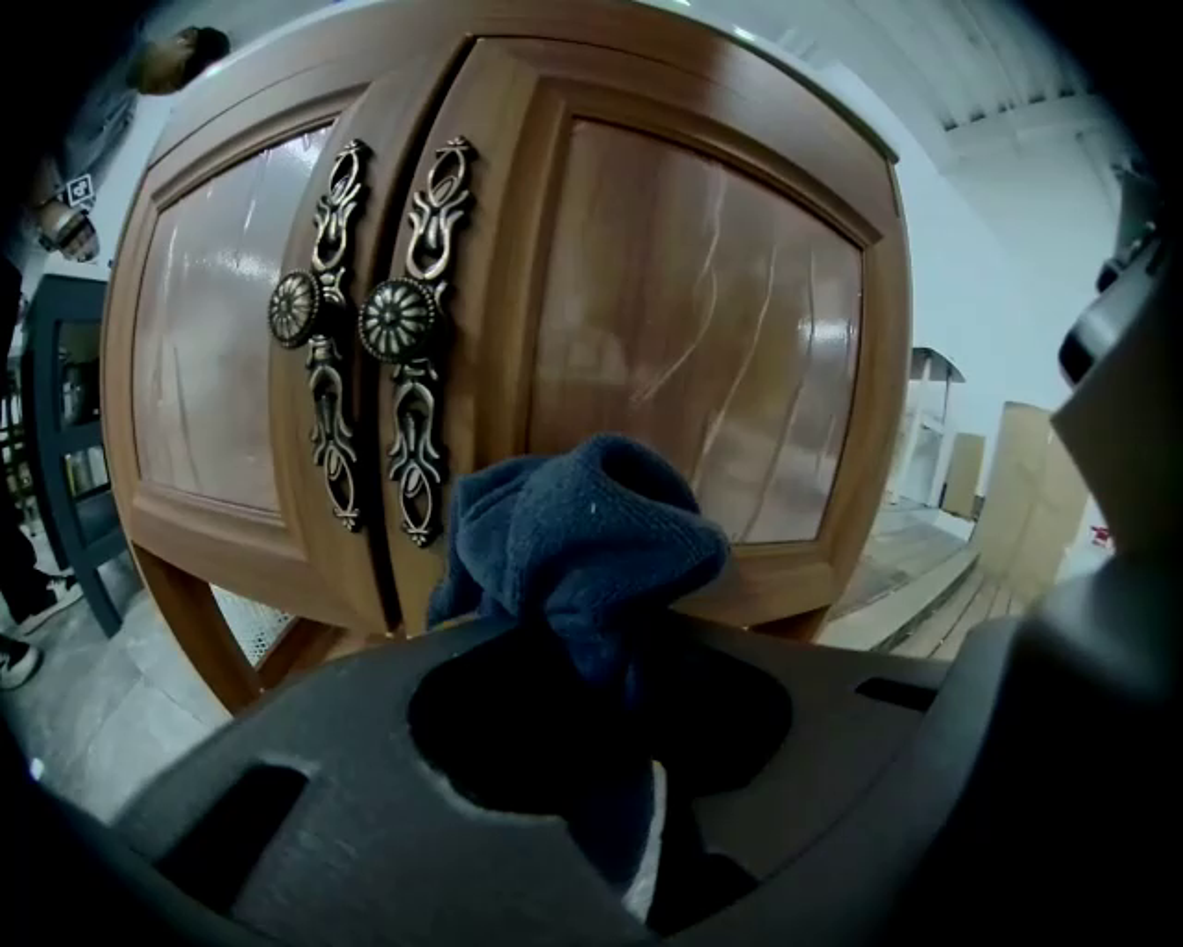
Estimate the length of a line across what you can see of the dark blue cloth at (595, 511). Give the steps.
True size: about 6.3 cm
Edges: (543, 626), (629, 438)
Size in pixels = sqrt((629 - 543)^2 + (626 - 438)^2) = 207 px
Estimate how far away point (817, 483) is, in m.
0.131
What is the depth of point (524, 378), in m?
0.090
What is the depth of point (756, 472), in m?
0.121
